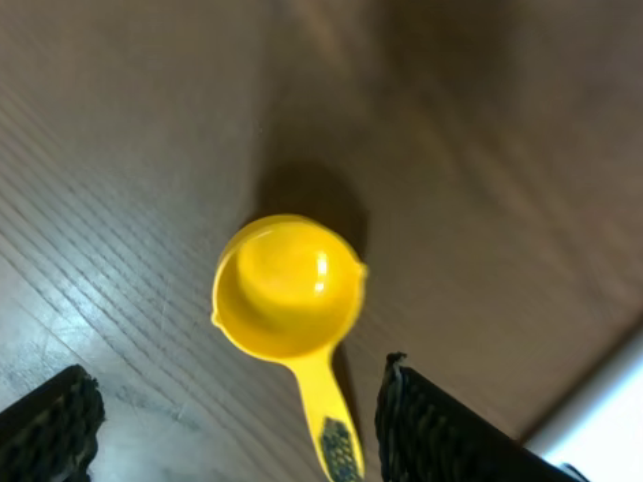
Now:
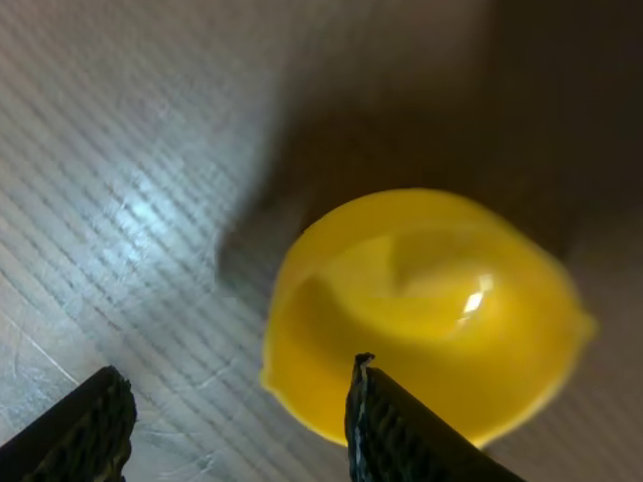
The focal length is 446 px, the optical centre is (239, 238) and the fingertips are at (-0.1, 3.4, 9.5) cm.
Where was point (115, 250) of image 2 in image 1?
[117, 269]
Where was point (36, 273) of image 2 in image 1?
[61, 289]
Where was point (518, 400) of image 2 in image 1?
[342, 316]
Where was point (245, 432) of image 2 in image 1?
[203, 386]
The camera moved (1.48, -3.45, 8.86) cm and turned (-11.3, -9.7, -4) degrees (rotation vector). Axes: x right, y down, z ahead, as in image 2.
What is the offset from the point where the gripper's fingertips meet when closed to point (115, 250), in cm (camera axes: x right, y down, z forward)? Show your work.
In image 1: (117, 269)
Lens distortion: small
Corrected for the turn = (117, 269) rotated by (11.3, 9.7, 4) degrees = (196, 175)
Shift in x = 196 - 115 = 81 px
Pixels from centre = 196 - 239 = -43 px
Depth = (focal length · move right - pixels from centre · move ahead) / shift = (446 · 1.48 - (-43) · 8.86) / 81 = (660.08 - (-380.98)) / 81 = 1041.06 / 81 = 12.9 cm
Right of the camera = (x - centre x) · depth / focal length = (115 - 239) · 12.9 / 446 = -3.6 cm
Down from the camera = (y - centre y) · depth / focal length = (250 - 238) · 12.9 / 446 = 0.3 cm
From the fingertips = (right, down, depth) - fingertips = (-3.6, 0.3, 12.9) - (-0.1, 3.4, 9.5) = (-3.5, -3.1, 3.4) cm
Between the fingers? no
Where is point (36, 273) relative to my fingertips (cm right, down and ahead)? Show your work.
In image 1: (61, 289)
Lens distortion: small
Corrected for the turn = (61, 289) rotated by (11.3, 9.7, 4) degrees = (144, 191)
Shift in x = 144 - 36 = 108 px
Pixels from centre = 144 - 239 = -95 px
Depth = (focal length · move right - pixels from centre · move ahead) / shift = (446 · 1.48 - (-95) · 8.86) / 108 = (660.08 - (-841.7)) / 108 = 1501.78 / 108 = 13.9 cm
Right of the camera = (x - centre x) · depth / focal length = (36 - 239) · 13.9 / 446 = -6.3 cm
Down from the camera = (y - centre y) · depth / focal length = (273 - 238) · 13.9 / 446 = 1.1 cm
From the fingertips = (right, down, depth) - fingertips = (-6.3, 1.1, 13.9) - (-0.1, 3.4, 9.5) = (-6.2, -2.3, 4.4) cm
Between the fingers? no
